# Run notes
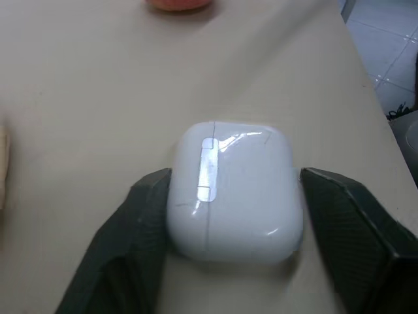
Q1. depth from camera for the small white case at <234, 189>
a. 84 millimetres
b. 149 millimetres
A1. a

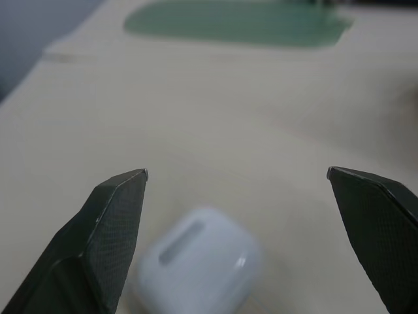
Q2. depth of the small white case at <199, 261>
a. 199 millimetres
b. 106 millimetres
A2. b

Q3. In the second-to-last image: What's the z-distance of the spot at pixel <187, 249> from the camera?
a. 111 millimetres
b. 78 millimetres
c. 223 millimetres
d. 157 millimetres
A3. b

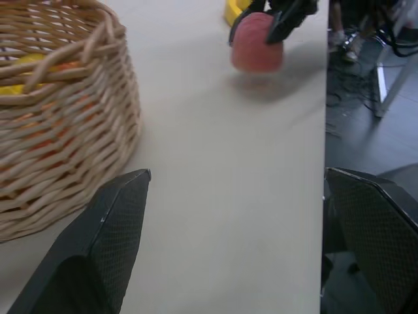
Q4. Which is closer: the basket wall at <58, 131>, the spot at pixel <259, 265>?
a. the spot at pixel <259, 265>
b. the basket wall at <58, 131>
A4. b

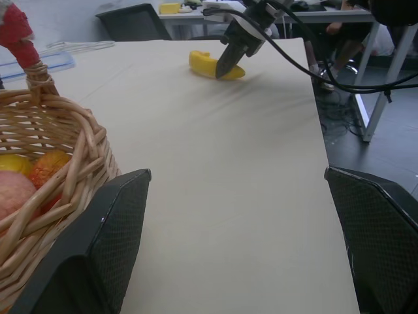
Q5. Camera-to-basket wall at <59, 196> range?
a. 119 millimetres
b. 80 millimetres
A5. a

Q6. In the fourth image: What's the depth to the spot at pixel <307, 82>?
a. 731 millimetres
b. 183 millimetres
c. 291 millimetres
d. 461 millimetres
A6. d

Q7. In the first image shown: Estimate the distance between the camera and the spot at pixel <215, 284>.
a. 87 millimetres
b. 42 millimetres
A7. a

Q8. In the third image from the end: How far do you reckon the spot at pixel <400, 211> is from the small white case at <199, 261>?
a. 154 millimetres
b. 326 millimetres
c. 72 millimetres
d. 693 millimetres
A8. c

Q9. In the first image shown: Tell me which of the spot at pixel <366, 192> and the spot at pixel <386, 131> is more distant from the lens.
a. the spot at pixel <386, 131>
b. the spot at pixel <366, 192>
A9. a

